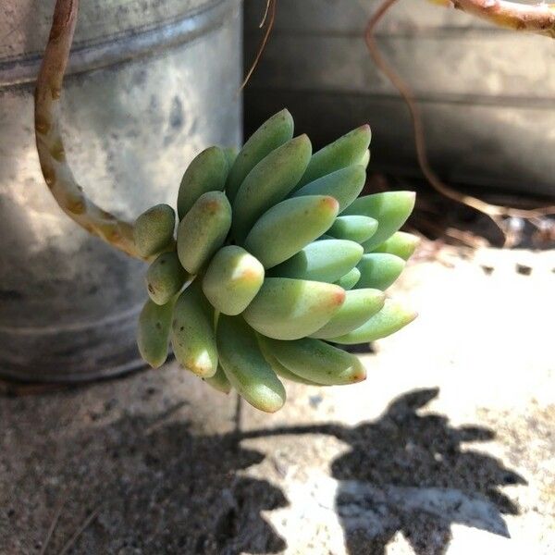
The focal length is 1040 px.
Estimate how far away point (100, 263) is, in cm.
30.7
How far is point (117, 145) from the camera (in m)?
0.284
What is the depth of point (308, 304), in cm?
21.7
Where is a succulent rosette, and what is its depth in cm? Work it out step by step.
Pixel: (273, 265)
Edge pixels: (154, 365), (370, 135)
Size in pixels = √((370 − 154)² + (365 − 135)²) = 316 px
True size ≈ 7.0 cm
Distance = focal length × true size / size in pixels = 1040 × 7.0 / 316 = 23.0 cm
